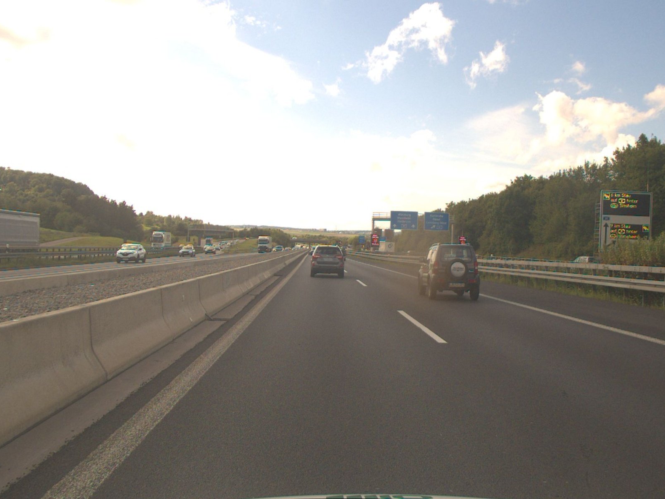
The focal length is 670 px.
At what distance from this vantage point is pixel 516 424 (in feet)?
19.6

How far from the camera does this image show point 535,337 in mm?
12048

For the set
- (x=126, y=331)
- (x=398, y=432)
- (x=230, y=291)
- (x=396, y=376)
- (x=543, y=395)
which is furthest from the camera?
(x=230, y=291)

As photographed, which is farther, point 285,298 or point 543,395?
point 285,298

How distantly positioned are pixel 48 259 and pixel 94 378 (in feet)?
151

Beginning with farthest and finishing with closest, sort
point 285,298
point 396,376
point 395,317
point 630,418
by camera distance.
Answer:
point 285,298, point 395,317, point 396,376, point 630,418

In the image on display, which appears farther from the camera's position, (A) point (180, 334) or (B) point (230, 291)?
(B) point (230, 291)

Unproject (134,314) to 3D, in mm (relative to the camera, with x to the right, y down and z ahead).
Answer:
(-2773, 868, 9459)

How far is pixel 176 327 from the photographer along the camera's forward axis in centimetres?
1164

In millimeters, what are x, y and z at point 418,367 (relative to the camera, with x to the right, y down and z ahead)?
(1117, 1464, 8737)

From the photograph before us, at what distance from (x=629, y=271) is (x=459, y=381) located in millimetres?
16608

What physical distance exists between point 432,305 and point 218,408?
523 inches

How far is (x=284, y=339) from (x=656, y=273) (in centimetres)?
1486

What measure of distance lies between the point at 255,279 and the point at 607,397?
2065 cm

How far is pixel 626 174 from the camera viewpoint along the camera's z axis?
7180 cm

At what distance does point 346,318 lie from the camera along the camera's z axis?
49.6 feet

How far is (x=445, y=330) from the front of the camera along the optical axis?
13055 millimetres

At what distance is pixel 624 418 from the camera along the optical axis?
6.24 meters

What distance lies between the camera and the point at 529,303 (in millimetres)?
20012

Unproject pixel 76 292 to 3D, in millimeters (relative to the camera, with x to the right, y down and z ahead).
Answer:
(-4718, 761, 12451)

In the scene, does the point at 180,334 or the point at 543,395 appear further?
the point at 180,334

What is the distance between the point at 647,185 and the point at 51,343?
68.7 meters

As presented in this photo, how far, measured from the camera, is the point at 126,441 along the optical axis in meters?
5.45
